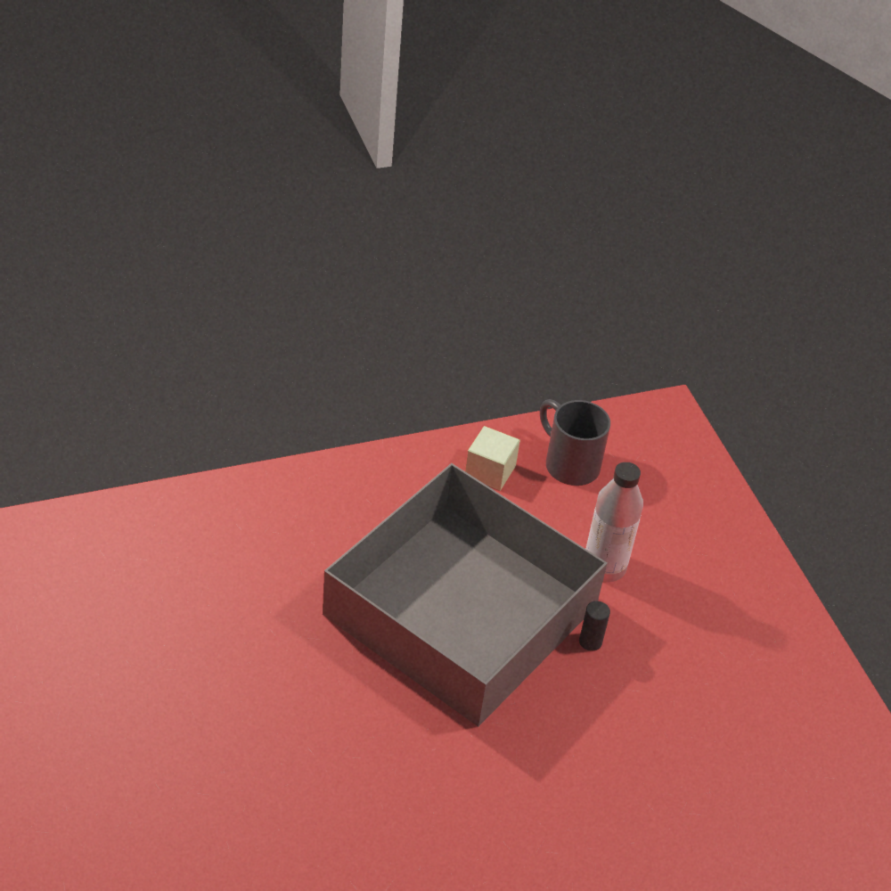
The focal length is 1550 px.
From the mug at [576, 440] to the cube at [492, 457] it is 0.11 m.
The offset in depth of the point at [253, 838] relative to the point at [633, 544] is -0.26 m.
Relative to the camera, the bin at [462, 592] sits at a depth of 1.86 m.
